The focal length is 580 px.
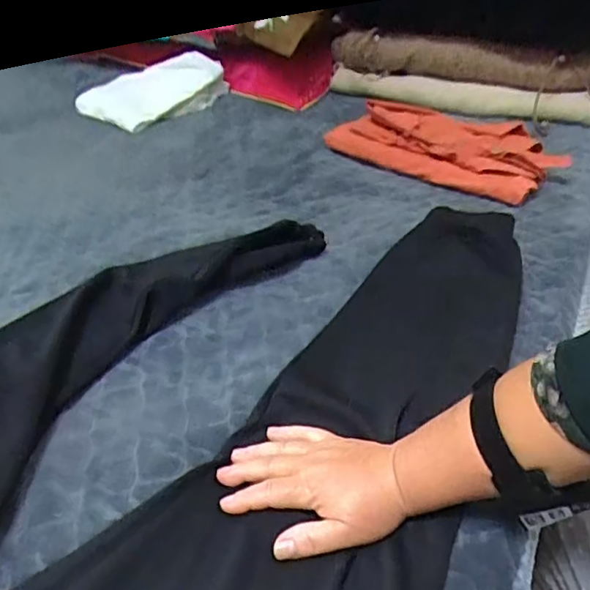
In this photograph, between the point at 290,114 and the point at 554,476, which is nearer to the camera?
the point at 554,476

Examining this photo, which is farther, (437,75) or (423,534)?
(437,75)

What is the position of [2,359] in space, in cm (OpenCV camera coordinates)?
(-27.5, 6.1, 54.6)

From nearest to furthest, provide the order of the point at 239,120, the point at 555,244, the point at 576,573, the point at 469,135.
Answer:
1. the point at 576,573
2. the point at 555,244
3. the point at 469,135
4. the point at 239,120

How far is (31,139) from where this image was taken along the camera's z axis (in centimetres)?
99.0

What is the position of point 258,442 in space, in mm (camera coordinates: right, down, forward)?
(-32, 126, 495)

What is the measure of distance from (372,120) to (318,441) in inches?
25.26

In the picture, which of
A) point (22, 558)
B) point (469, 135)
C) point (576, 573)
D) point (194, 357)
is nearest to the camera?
point (22, 558)

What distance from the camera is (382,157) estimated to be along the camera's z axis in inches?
37.00

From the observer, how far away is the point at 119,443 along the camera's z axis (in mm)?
493

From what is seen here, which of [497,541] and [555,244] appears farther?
[555,244]

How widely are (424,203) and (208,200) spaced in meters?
0.31

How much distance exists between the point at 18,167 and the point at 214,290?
1.566 ft

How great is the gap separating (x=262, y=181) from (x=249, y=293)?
29.5 centimetres

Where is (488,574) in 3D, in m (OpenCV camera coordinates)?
(0.137, 0.198, 0.411)

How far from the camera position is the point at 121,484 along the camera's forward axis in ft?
1.51

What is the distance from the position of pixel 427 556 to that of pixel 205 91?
96.2 centimetres

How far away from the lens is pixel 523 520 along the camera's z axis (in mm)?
424

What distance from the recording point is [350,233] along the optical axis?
2.499 ft

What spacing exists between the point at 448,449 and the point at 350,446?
0.299ft

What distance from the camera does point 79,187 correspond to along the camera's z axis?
2.791 ft

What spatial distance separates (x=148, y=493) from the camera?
0.45 m

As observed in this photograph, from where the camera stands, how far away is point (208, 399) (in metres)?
0.54
